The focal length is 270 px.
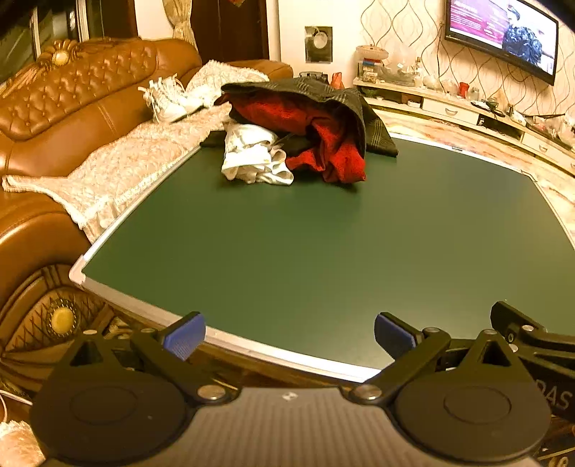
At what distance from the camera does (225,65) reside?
1.232 m

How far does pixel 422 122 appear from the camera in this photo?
2.471 ft

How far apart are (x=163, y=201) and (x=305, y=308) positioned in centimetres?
33.6

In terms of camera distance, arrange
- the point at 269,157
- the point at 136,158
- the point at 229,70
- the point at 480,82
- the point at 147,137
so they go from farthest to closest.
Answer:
the point at 480,82 > the point at 229,70 > the point at 147,137 > the point at 136,158 > the point at 269,157

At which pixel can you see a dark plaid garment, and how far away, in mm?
[341, 104], 372 mm

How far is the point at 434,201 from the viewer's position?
416 mm

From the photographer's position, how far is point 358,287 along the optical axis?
306 mm

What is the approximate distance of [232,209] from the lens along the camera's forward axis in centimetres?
41.8

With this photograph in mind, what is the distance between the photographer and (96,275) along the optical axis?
328 millimetres

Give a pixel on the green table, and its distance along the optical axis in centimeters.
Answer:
(323, 251), 34.6 centimeters

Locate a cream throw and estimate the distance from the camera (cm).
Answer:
(119,168), 76.3 cm

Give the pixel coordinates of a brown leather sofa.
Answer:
(72,107)

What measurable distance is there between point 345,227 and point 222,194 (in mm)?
220

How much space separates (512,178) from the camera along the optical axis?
494mm

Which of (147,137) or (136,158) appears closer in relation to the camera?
(136,158)

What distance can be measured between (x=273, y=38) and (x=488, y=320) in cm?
255.5

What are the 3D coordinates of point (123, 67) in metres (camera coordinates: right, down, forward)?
(-0.909, -0.983, 0.970)

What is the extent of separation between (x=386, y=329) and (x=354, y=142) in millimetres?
363

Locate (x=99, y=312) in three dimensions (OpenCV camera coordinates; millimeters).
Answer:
(-593, 195, 647)

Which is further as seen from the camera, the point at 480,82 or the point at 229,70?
the point at 480,82

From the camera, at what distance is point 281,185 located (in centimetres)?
45.6
